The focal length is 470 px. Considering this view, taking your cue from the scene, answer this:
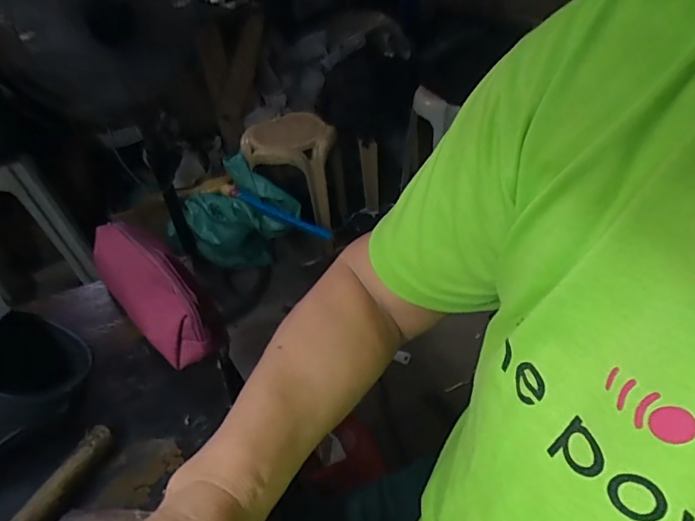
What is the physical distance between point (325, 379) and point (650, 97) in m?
0.232

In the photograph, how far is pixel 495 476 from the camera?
231 millimetres

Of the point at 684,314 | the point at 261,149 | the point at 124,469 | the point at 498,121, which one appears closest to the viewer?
the point at 684,314

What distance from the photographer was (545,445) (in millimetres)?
209

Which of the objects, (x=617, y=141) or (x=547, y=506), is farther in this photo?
(x=547, y=506)

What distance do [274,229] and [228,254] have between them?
21.8 centimetres

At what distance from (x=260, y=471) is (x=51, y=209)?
63.02 inches

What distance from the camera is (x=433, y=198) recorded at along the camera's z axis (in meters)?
0.278

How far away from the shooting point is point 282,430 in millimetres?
273

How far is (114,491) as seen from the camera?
36.3cm

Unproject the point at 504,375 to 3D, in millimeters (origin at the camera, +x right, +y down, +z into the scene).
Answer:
(79, 58, 238)

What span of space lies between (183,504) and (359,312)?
6.38 inches

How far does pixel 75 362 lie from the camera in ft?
1.320

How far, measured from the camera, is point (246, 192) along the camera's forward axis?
60.03 inches

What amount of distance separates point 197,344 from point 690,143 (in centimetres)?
40.0

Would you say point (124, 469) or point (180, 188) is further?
point (180, 188)

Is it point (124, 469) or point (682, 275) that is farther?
point (124, 469)

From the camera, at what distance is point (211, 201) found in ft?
5.185

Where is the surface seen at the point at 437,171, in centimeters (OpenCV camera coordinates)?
(5.3, -5.2, 27.6)

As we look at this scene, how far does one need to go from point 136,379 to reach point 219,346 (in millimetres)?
82

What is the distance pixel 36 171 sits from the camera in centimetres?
149.2

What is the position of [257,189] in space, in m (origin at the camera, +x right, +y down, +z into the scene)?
(-0.285, -0.227, 1.505)

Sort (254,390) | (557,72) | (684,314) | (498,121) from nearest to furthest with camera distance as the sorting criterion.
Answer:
(684,314) < (557,72) < (498,121) < (254,390)
